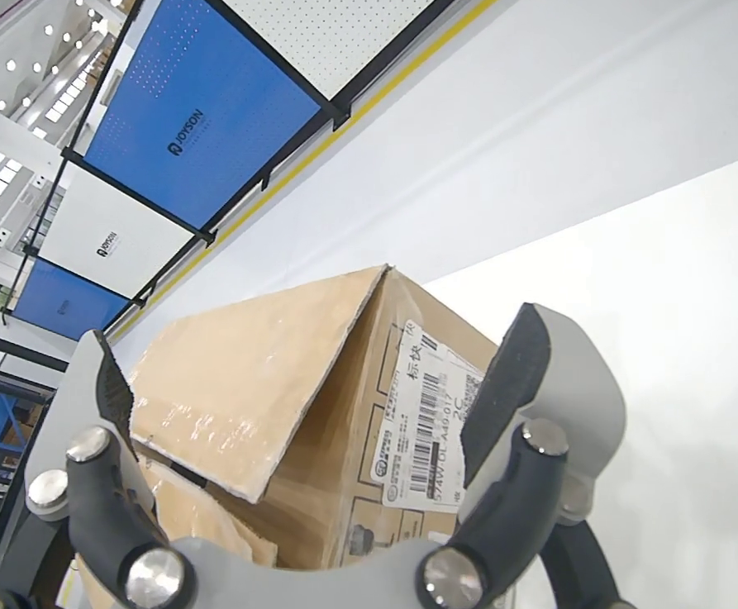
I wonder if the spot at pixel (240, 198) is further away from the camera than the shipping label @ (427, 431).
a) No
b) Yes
b)
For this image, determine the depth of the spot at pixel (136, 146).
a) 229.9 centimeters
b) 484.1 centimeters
a)
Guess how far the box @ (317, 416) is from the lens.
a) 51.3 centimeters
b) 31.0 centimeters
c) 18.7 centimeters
c)
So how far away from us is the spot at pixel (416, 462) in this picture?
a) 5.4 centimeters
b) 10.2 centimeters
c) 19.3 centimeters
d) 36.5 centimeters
c)
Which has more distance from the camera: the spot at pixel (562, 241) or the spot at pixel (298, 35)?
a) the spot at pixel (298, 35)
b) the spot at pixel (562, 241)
a)
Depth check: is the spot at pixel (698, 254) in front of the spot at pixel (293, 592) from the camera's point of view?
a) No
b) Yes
a)
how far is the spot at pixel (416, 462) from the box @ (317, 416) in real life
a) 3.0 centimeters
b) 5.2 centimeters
b)
